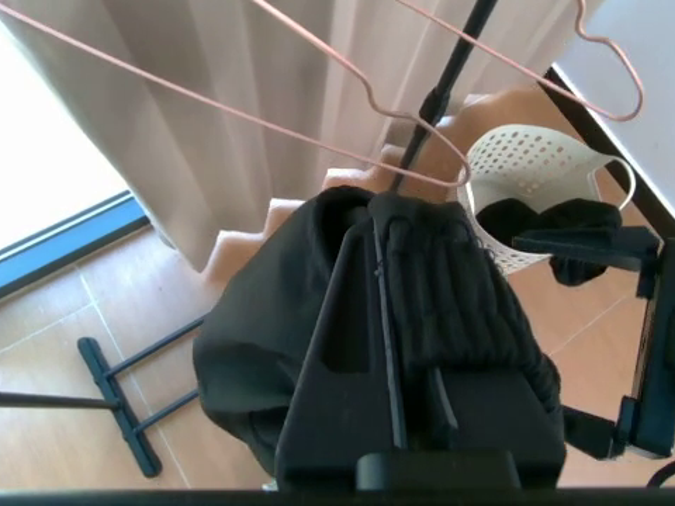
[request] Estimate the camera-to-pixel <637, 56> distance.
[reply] 1.34 m
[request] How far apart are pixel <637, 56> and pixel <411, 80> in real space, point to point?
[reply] 0.78 m
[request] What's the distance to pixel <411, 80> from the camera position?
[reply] 1.10 m
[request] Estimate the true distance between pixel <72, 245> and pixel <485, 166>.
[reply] 1.25 m
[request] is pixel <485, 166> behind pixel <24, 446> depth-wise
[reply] yes
